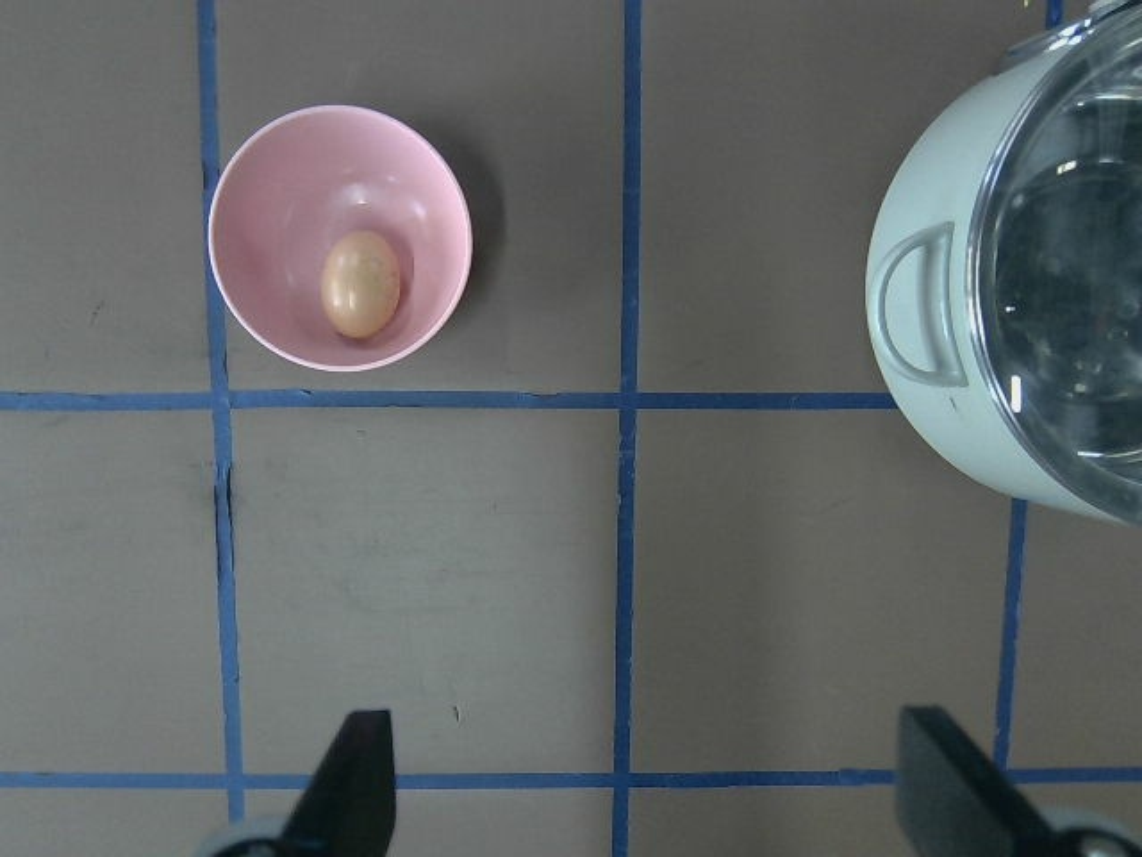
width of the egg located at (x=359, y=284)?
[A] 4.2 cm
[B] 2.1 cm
A

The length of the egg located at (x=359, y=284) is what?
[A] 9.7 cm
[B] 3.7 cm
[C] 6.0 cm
C

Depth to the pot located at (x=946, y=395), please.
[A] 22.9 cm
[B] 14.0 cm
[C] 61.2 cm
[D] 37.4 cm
D

